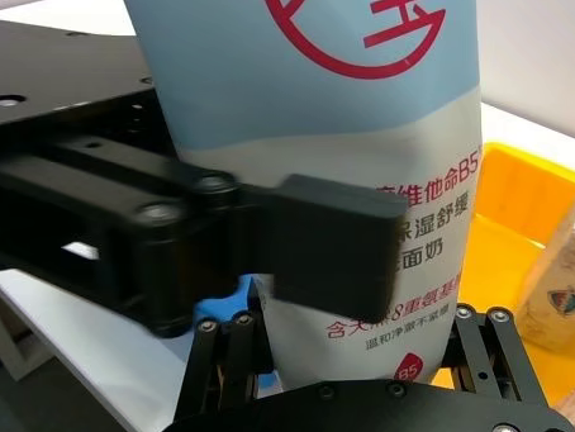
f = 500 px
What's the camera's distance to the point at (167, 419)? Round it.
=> I'd say 0.29 metres.
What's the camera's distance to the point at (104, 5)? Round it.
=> I'd say 0.74 metres.
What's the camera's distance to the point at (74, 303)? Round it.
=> I'd say 0.35 metres.
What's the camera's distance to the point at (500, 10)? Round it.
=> I'd say 0.49 metres.
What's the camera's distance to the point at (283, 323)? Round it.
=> I'd say 0.12 metres.
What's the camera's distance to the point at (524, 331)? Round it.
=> I'd say 0.30 metres.
